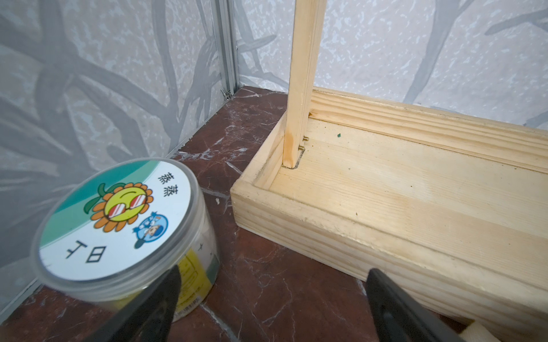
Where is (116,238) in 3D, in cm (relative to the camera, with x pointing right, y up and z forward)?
(-8.0, -3.3, 9.8)

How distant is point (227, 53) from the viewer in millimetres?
419

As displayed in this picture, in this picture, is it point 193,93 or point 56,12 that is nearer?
point 56,12

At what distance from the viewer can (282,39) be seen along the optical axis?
0.396m

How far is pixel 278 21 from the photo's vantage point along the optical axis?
0.379 meters

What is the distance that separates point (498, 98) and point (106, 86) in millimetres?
621

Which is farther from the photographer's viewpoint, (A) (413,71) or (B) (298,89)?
(A) (413,71)

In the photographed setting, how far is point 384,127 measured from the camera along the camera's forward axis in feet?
0.999

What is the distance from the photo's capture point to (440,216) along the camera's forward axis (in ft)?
0.681

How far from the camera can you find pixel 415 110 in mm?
276

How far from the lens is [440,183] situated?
0.785 ft

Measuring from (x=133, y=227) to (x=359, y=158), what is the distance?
263 millimetres

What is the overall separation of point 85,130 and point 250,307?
259 millimetres

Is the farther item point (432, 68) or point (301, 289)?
point (432, 68)

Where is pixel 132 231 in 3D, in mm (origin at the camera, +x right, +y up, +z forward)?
(-74, -30, 101)

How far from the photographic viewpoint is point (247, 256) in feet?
0.587

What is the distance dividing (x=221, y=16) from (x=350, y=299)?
1.538 feet

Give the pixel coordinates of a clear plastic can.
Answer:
(118, 219)
